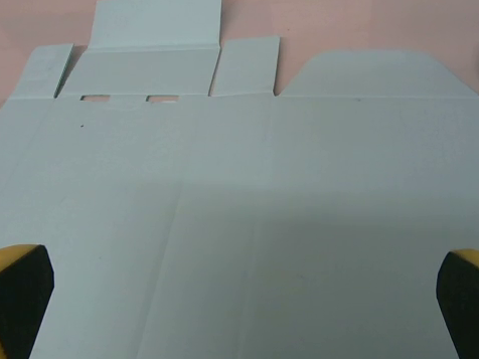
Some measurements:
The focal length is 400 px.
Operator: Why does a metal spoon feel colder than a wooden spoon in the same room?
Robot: Metal conducts heat away from the hand faster than wood does.
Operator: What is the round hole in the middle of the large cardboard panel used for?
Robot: There is no round hole there.
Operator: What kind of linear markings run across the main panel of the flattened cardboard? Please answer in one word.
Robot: Creases
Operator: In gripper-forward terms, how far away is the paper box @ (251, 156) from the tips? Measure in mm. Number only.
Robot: 100
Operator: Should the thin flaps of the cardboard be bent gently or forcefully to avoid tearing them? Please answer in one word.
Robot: Gently
